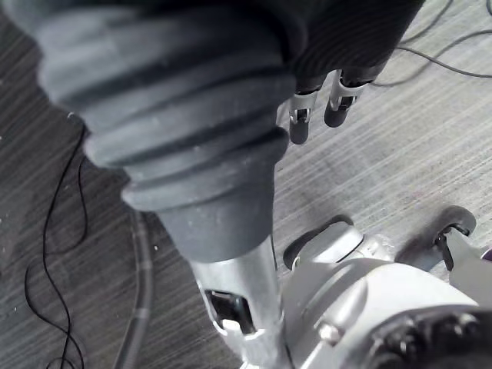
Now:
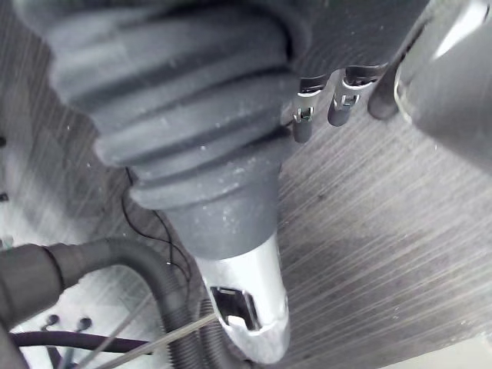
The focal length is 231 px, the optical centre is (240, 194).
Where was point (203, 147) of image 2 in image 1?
moved
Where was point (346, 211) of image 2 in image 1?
hidden
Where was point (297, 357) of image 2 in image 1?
out of view
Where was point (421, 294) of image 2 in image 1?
out of view
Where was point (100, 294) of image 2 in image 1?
out of view
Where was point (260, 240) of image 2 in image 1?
on the gripper
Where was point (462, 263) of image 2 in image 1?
out of view
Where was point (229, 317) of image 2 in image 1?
on the gripper
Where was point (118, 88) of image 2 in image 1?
on the gripper
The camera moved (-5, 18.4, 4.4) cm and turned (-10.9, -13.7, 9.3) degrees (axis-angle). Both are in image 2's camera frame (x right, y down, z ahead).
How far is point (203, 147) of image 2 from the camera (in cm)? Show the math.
Match in image 1: it moved, so can't triangulate
Depth by eye ≈ 4.8 cm
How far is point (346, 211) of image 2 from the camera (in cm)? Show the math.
Match in image 1: hidden, so can't triangulate
Depth by eye ≈ 57.3 cm
